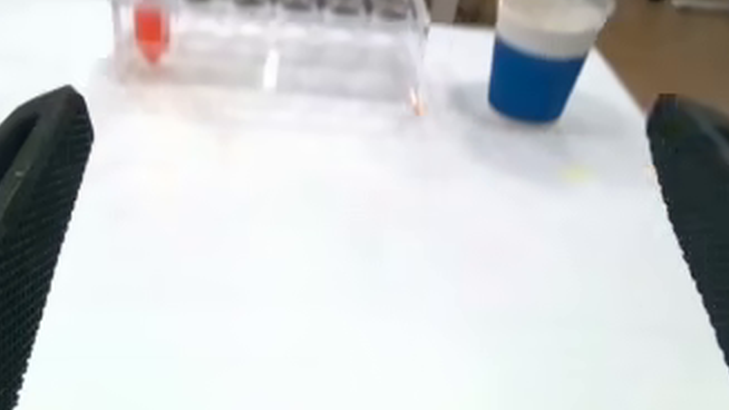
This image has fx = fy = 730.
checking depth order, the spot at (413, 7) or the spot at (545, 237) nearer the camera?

spot at (545, 237)

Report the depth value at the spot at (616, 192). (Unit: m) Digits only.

0.526

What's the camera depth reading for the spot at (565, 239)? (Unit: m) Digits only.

0.476

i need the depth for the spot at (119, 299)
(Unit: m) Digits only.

0.382

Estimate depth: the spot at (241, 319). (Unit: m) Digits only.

0.383

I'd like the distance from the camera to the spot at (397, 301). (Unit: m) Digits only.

0.411

